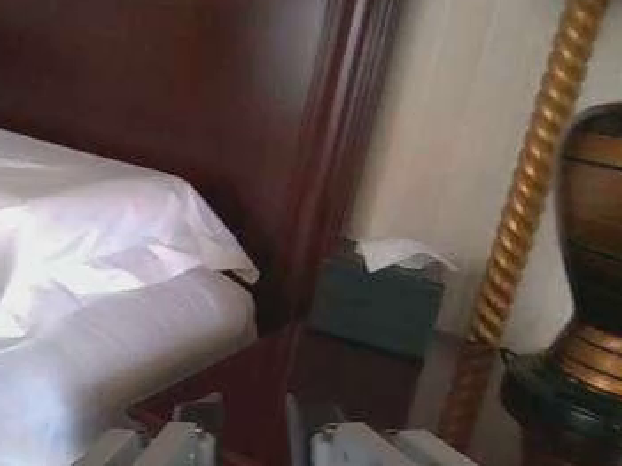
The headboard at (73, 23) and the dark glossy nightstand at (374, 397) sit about 31.6 in from each other.
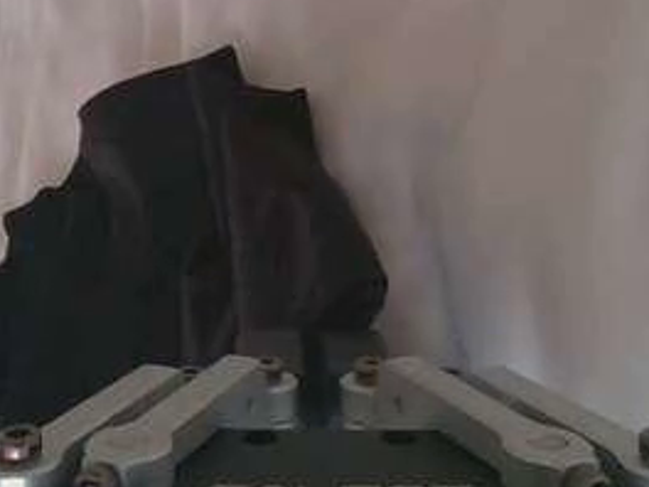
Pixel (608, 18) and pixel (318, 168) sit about 3.7 in from each other.
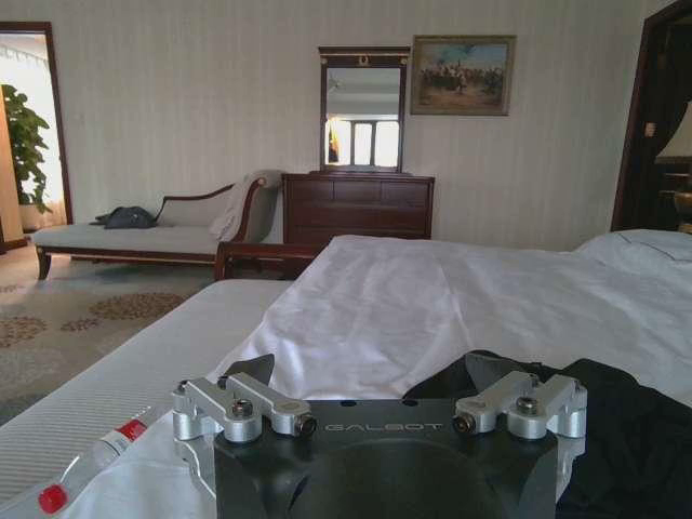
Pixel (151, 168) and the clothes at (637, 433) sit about 159.2 in from each other.
